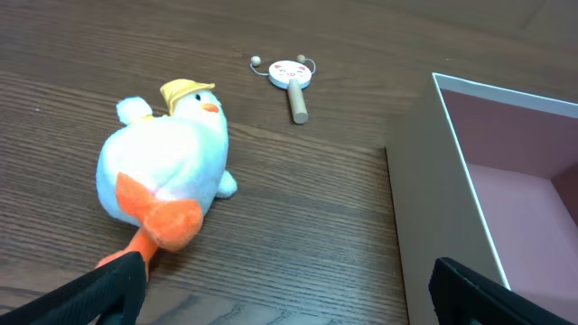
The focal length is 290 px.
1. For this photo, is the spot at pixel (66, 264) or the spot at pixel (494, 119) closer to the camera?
the spot at pixel (66, 264)
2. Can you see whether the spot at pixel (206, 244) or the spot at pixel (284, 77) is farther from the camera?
the spot at pixel (284, 77)
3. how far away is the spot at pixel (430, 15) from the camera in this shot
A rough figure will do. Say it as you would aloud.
fifty-four centimetres
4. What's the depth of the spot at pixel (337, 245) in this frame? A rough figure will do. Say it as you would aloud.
twenty-three centimetres
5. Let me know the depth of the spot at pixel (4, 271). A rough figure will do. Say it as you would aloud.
eighteen centimetres
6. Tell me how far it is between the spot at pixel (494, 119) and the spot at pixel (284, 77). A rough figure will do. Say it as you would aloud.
twenty-one centimetres
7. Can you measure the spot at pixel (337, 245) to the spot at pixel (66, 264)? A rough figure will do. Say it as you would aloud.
nineteen centimetres
